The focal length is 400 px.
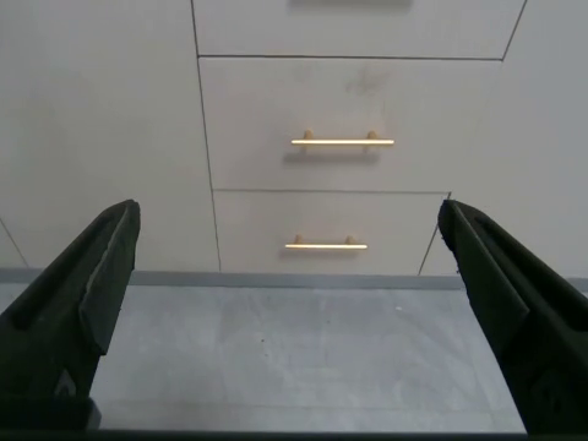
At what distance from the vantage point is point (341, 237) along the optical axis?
2.577 feet

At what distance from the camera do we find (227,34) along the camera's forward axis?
0.525 m

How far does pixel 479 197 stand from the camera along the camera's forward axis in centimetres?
73.0

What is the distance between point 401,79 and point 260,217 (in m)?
0.333

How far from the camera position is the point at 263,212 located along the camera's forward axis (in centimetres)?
73.9

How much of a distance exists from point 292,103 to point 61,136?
0.370 metres

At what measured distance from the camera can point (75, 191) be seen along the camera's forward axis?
2.268 feet

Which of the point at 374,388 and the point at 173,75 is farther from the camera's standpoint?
the point at 374,388

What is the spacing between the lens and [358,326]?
0.897 meters

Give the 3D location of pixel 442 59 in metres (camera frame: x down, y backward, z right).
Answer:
(-0.219, -0.563, 0.201)

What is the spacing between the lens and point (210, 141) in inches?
24.95

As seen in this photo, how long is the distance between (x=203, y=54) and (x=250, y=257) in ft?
1.355

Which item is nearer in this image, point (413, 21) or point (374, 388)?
point (413, 21)

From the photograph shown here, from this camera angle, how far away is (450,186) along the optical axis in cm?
71.0

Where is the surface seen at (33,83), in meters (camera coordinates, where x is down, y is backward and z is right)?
(-0.198, -0.554, -0.378)

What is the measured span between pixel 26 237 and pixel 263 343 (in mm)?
531

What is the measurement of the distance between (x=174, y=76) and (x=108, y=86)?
10.0cm

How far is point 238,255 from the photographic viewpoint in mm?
816

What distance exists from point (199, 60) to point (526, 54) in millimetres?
442

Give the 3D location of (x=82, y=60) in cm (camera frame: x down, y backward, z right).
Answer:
(-22.3, -53.7, -29.4)

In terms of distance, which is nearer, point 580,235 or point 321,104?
point 321,104
